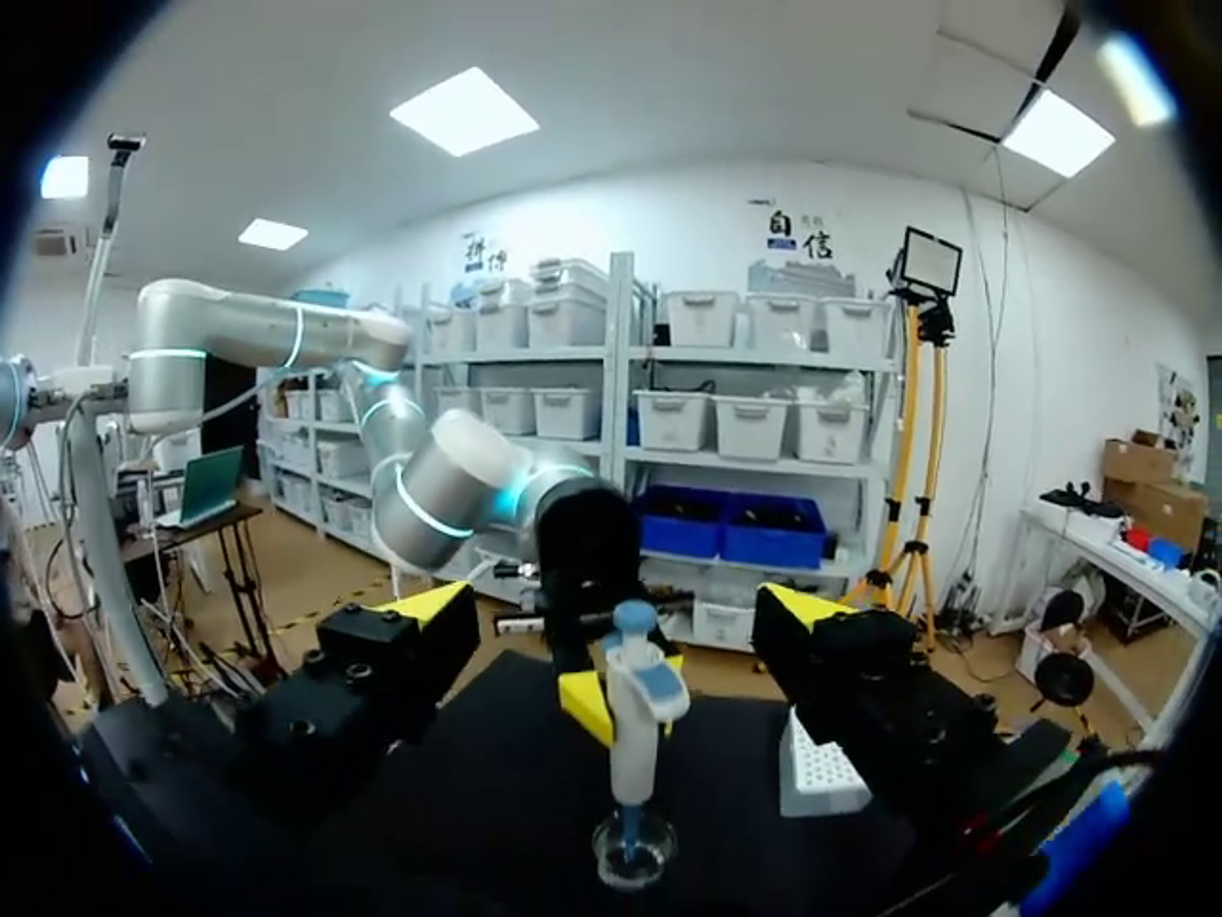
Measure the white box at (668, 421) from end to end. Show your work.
Real span ≈ 25.5 cm
Edges: (640, 421), (705, 421)
Apparent span = 705 - 640 = 65 px
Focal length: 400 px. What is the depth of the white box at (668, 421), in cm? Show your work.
Depth = focal length * real span / apparent span = 400 * 25.5 / 65 = 156.9 cm
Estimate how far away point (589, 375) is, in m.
2.172
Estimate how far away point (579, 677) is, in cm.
18.2
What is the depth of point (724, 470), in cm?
209.9
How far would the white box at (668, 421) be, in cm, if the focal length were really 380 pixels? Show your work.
Depth = focal length * real span / apparent span = 380 * 25.5 / 65 = 149.1 cm
